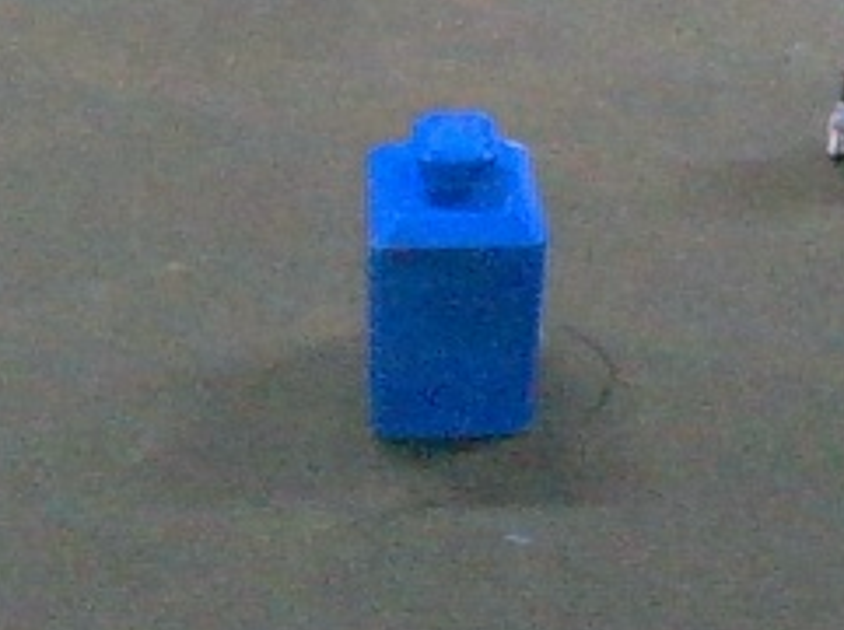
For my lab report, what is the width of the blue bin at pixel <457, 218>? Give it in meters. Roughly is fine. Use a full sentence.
The real width of the blue bin at pixel <457, 218> is roughly 0.04 meters.
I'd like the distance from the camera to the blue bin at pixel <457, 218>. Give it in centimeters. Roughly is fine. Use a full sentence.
The distance between the lens and the blue bin at pixel <457, 218> is 37 centimeters.
